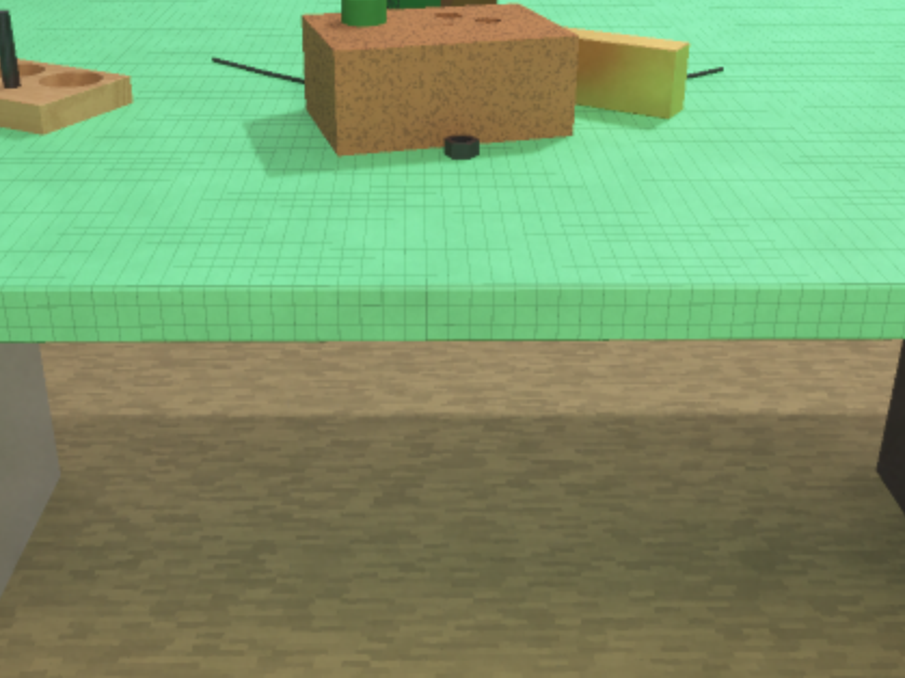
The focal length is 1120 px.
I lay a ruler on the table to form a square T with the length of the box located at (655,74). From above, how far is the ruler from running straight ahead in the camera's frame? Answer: ~30 deg
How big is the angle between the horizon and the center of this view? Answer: ~28 deg
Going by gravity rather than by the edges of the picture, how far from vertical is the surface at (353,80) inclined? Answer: ~0 deg
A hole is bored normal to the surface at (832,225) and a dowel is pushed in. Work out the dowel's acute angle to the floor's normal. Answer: ~0 deg
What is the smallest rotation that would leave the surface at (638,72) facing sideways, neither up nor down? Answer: ~0 deg
